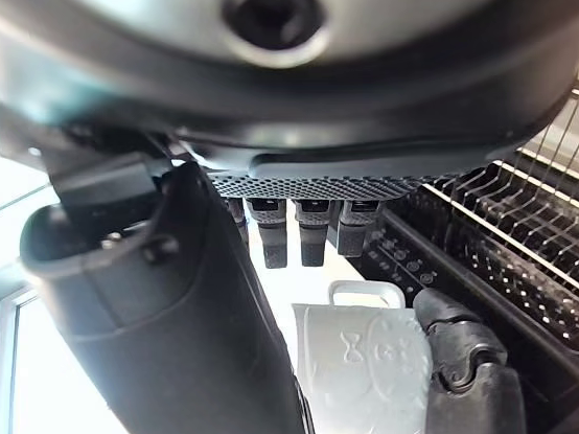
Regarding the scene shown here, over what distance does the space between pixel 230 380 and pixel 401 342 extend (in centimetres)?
7.6

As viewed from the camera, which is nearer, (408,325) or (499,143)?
(499,143)

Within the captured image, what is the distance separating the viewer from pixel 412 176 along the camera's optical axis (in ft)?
0.224

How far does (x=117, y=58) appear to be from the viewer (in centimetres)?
4.7

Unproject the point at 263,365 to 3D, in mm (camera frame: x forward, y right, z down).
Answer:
(73, -6, 36)

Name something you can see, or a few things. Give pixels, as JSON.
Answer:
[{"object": "mug", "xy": [364, 377]}]

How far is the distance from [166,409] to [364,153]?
6.4 cm

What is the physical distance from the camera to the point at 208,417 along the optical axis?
0.210 ft

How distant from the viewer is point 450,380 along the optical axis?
104 millimetres

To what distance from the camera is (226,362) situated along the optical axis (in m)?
0.065

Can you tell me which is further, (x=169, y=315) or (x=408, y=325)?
(x=408, y=325)

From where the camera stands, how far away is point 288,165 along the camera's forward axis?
2.43 inches

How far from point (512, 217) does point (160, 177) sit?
0.479m

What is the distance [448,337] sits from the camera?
114mm

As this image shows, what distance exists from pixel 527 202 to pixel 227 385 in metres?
0.494

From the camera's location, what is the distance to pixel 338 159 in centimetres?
6.2

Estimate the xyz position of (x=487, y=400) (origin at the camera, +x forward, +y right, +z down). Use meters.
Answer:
(0.096, 0.063, 0.059)
